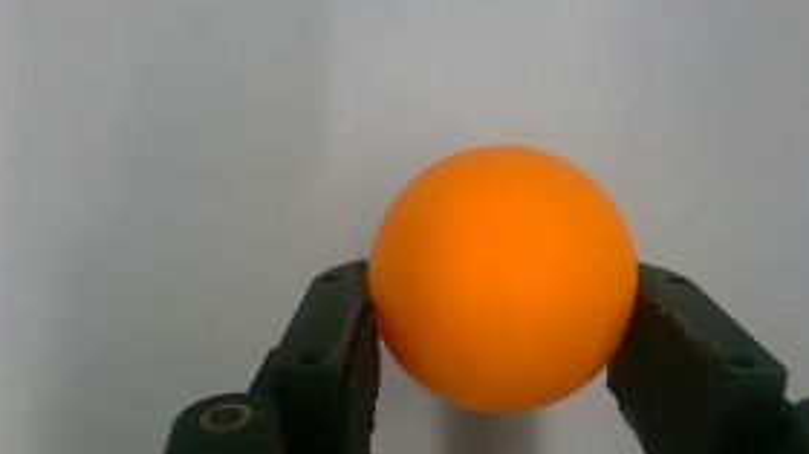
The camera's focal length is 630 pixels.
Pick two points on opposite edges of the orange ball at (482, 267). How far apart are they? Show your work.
Physical size ≈ 3.4 cm
Edges: (386, 220), (619, 336)
Size in the image = sqrt((619 - 386)^2 + (336 - 220)^2) = 260 px
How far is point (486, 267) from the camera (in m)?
0.07
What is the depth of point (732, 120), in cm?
14.7
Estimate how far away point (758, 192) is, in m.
0.15
